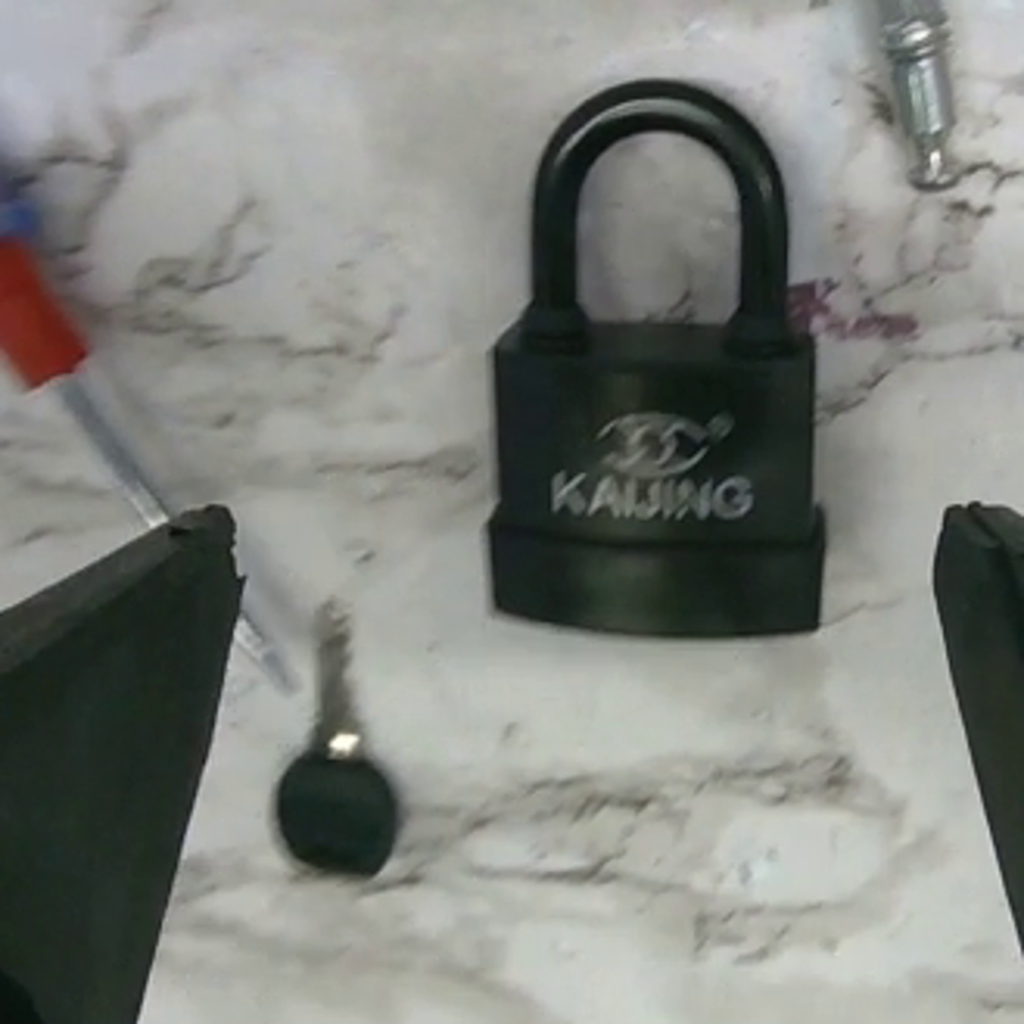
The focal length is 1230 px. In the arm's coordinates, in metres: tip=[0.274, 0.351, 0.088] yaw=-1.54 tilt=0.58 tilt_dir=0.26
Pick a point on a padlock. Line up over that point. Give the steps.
Padlock: pixel (658, 515)
Where the gripper would land: (651, 421)
Offset right in the image ≈ 0.001 m
Offset up in the image ≈ -0.016 m
Image right, in the arm's axes = (cos(yaw), sin(yaw)) = (cos(-1.54), sin(-1.54)) = (0.031, -1.000)
Image up, in the arm's axes = (-sin(yaw), cos(yaw)) = (1.000, 0.031)
Move = offset right × image right + offset up × image up = 0.001 × (0.031, -1.000) + (-0.016) × (1.000, 0.031) = (-0.016, -0.001) m
Target = tip + move = (0.274, 0.351) + (-0.016, -0.001) = (0.258, 0.350) m
Distance to move = √((-0.016)² + (-0.001)²) = 0.016 m
Lined up to begin with (within 0.02 m)? 0.016 < 0.02, so yes
